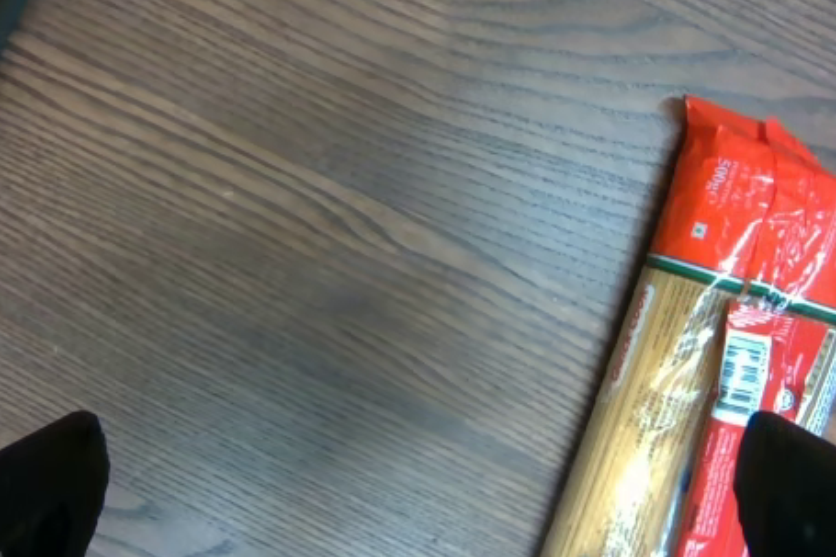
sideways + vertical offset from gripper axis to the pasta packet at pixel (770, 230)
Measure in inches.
The gripper should go 5.1 in to the right and 0.8 in down.
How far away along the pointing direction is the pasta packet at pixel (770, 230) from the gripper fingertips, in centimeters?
12.4 cm.
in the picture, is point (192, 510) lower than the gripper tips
Yes.
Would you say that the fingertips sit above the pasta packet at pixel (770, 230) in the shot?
No.
